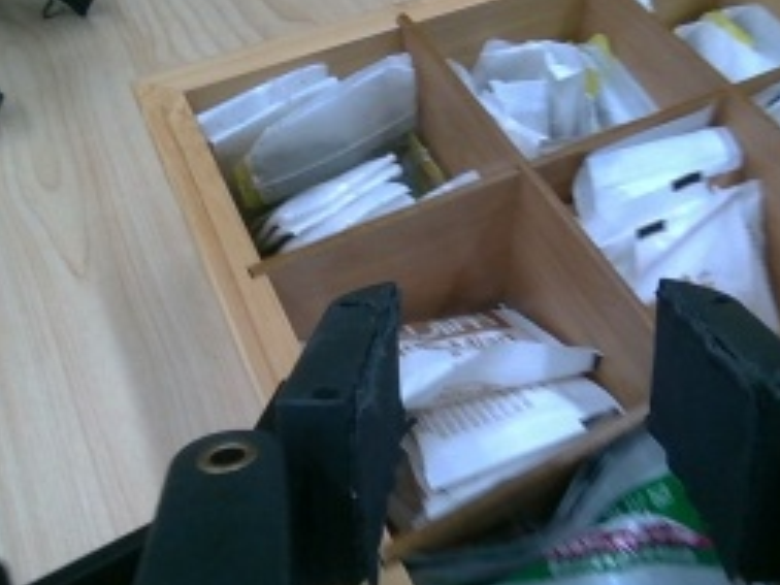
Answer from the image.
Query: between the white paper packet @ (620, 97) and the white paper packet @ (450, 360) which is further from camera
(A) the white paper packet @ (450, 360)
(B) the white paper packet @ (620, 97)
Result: (B) the white paper packet @ (620, 97)
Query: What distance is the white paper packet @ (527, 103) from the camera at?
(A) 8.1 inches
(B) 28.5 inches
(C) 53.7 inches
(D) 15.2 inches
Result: (A) 8.1 inches
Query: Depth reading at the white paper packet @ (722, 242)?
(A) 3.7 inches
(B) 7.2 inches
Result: (B) 7.2 inches
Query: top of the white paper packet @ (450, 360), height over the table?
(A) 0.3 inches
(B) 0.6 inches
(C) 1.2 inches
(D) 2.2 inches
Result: (D) 2.2 inches
